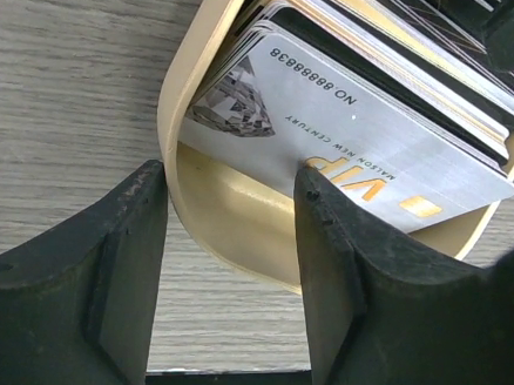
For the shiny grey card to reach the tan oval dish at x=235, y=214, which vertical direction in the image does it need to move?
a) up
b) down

b

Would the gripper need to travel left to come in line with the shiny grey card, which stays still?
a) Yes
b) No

b

